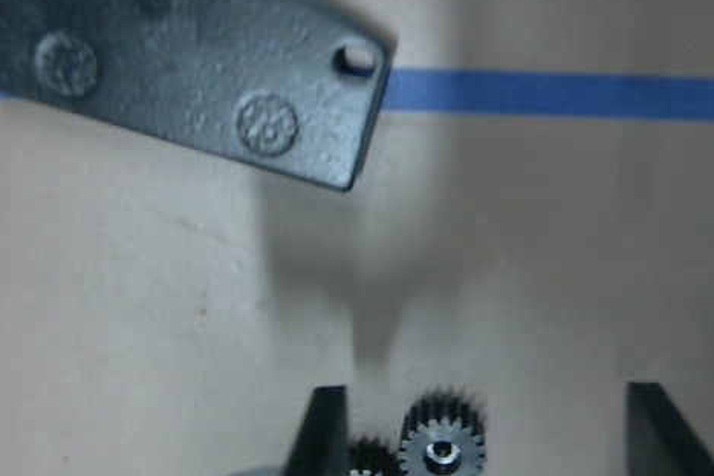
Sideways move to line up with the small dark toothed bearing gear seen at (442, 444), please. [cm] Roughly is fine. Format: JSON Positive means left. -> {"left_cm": 1}
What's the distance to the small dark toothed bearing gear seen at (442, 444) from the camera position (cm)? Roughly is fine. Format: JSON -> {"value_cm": 18}
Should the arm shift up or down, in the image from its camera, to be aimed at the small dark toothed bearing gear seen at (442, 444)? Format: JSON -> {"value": "down"}
